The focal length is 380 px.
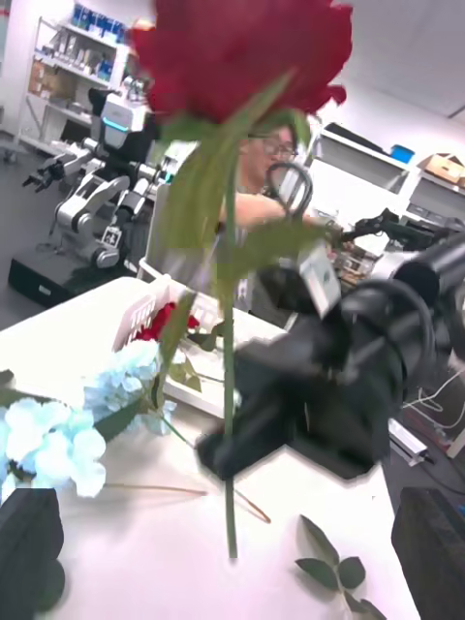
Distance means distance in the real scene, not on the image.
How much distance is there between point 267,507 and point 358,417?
39.0cm

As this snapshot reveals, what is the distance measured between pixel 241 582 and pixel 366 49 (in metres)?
5.336

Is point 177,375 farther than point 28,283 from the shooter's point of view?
No

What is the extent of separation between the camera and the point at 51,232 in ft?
10.621

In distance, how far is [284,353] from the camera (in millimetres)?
229

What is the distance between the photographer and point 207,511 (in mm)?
483

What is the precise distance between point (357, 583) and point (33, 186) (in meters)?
4.878

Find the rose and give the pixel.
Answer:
[241, 48]

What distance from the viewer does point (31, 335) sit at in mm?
663

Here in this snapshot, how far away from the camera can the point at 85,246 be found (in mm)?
2273

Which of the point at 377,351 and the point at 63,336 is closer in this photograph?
the point at 377,351

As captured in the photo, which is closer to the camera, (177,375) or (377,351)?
(377,351)

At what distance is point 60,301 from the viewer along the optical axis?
7.013ft

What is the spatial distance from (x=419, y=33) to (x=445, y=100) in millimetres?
1086

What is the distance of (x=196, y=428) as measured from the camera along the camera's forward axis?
0.617 m

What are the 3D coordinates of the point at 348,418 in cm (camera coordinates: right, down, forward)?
(6.4, 5.8, 20.5)

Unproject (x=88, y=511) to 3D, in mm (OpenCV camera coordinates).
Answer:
(-158, 225, 421)

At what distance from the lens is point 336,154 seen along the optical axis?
5219 mm
